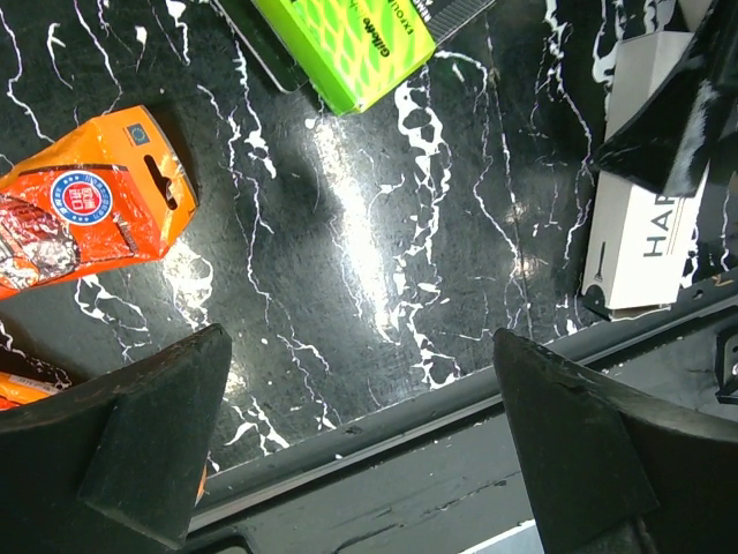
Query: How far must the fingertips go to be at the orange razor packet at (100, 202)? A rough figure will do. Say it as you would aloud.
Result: Fifteen centimetres.
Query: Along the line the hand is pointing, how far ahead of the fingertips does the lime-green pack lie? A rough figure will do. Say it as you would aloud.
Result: Twelve centimetres.
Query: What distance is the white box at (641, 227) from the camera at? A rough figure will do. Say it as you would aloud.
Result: Twenty-eight centimetres.
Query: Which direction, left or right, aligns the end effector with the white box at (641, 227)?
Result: Right.
